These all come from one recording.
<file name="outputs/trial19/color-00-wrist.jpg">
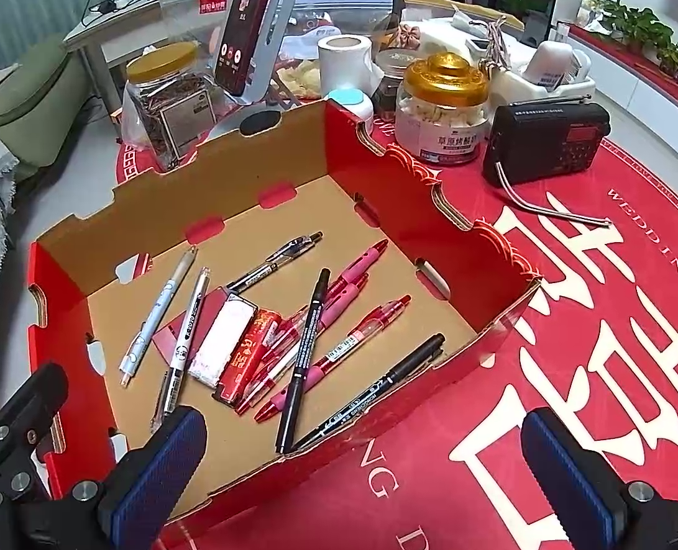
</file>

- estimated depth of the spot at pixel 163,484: 3.1 inches
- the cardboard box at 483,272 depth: 9.2 inches
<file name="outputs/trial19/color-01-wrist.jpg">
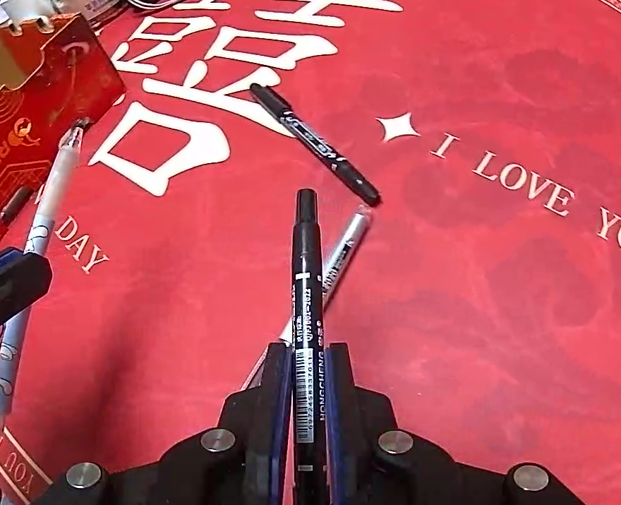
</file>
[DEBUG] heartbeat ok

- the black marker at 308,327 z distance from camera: 4.8 inches
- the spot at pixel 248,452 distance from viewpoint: 3.0 inches
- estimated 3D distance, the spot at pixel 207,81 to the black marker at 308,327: 10.6 inches
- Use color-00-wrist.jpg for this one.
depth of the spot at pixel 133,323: 11.6 inches
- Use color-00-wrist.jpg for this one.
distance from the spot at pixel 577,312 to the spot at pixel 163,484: 12.5 inches
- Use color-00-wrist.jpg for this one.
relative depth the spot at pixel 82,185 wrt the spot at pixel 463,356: 38.7 inches
